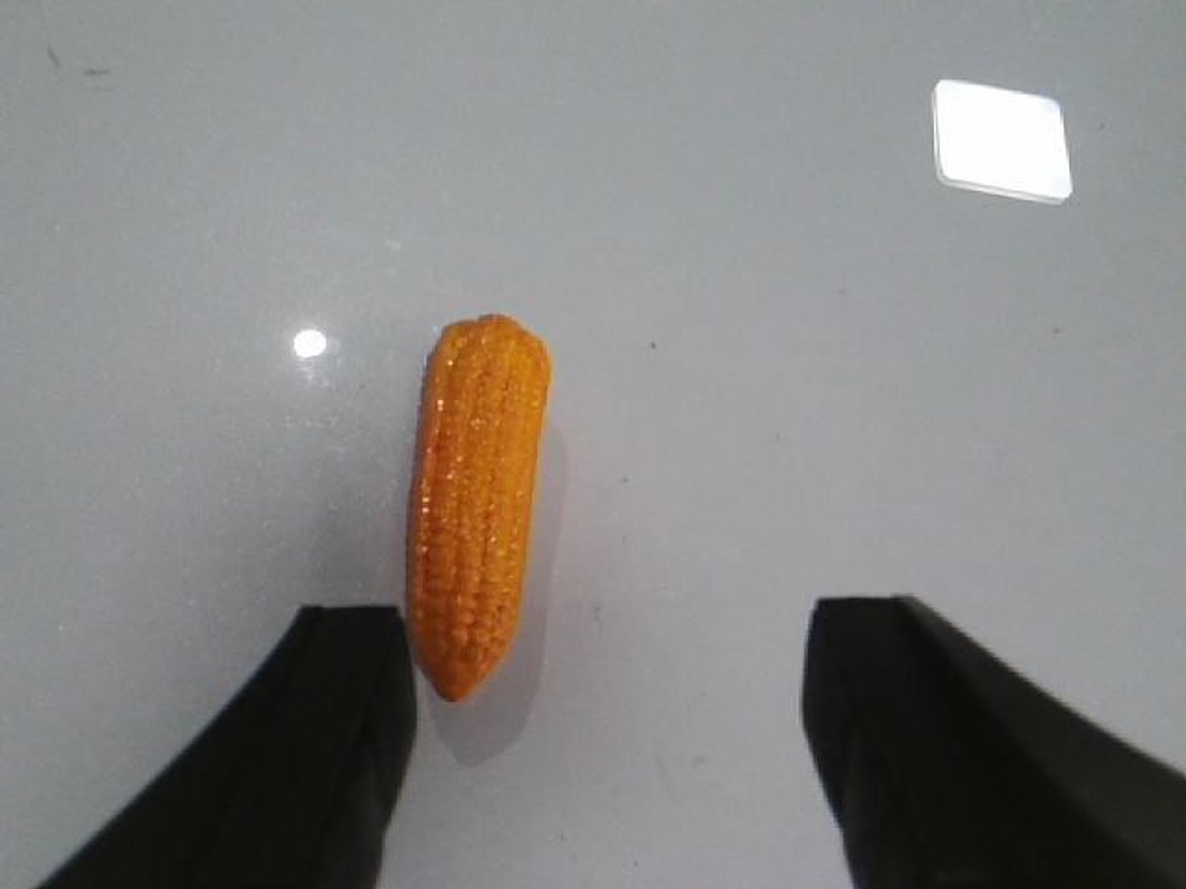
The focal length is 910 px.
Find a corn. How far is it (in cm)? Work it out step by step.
Location: (488, 371)
Edge pixels: (446, 697), (494, 314)
Size in the image = sqrt((494 - 446)^2 + (697 - 314)^2) = 386 px
Physical size ≈ 13.5 cm
Distance from the camera = focal length * physical size / size in the image = 910 * 13.5 / 386 = 31.8 cm
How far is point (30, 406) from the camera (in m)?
0.34
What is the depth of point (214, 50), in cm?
43.9
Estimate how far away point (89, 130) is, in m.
0.41
